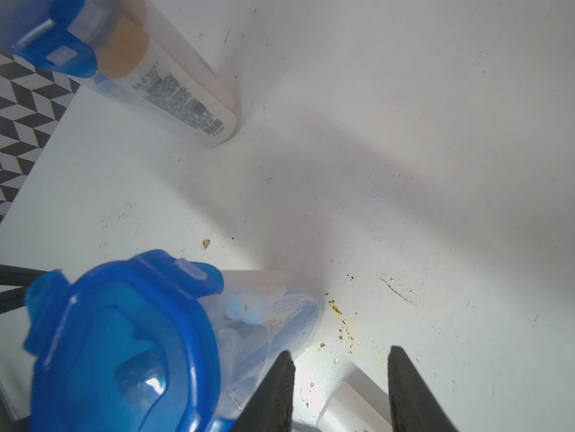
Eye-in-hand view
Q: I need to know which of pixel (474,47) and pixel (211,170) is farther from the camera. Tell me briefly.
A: Pixel (211,170) lies farther out.
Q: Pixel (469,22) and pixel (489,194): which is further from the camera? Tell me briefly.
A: Pixel (469,22) is farther.
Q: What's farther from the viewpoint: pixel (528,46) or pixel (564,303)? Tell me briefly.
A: Pixel (528,46) is the more distant one.
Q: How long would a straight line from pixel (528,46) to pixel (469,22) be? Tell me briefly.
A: Just about 2 inches.
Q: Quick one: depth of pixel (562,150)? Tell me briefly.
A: Estimated at 6 inches.
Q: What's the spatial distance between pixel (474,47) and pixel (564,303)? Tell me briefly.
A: Straight line: 8 inches.
